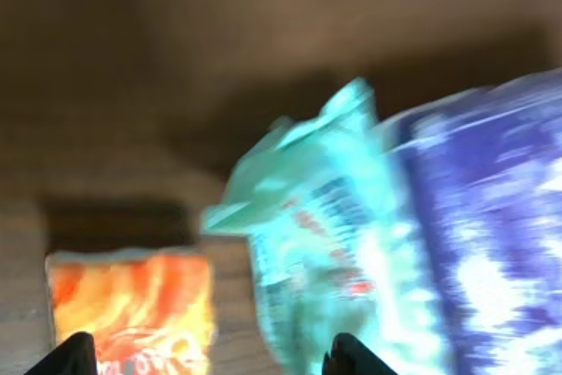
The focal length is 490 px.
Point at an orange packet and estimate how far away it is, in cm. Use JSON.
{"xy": [132, 294], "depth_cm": 15.0}
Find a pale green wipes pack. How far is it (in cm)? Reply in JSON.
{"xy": [316, 206], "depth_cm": 15.2}
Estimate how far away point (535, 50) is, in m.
0.236
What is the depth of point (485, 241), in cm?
15.4
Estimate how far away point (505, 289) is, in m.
0.156
